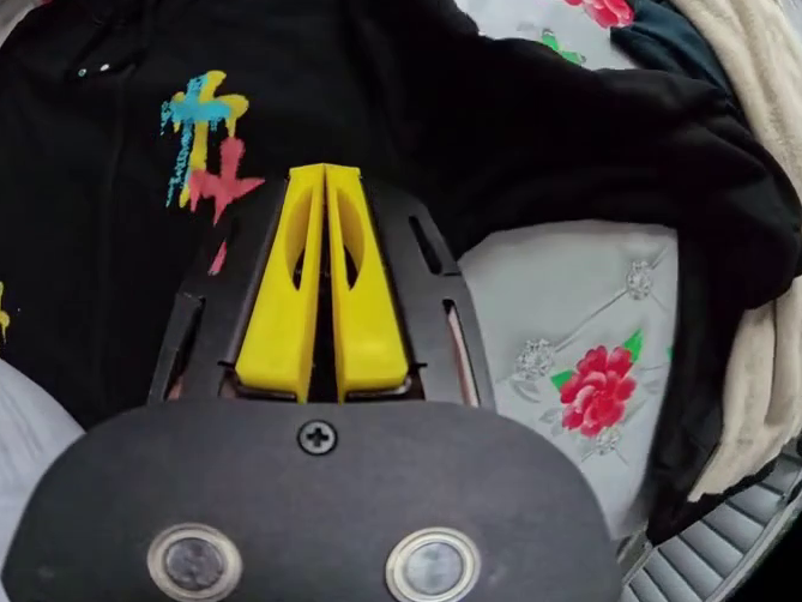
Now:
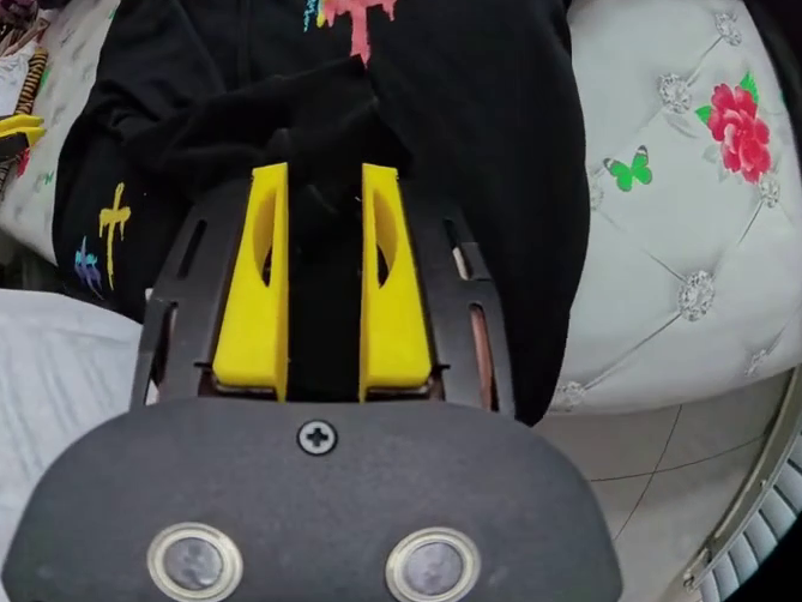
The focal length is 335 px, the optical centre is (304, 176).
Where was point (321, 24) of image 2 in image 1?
[184, 204]
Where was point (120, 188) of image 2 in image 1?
[0, 288]
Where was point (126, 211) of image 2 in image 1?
[6, 317]
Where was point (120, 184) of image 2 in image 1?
[0, 283]
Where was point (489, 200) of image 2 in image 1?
hidden
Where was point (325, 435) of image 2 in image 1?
on the gripper
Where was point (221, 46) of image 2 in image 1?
[89, 181]
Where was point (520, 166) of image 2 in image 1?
hidden
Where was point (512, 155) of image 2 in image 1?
hidden
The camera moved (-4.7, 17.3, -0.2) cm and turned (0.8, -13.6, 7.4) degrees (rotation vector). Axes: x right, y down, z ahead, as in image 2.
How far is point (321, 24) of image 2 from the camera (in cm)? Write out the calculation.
Same point in image 1: (184, 204)
Lens distortion: too large to triangulate
Depth ≈ 28.8 cm
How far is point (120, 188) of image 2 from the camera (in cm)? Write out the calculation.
Same point in image 1: (0, 288)
Lens distortion: too large to triangulate
Depth ≈ 36.6 cm
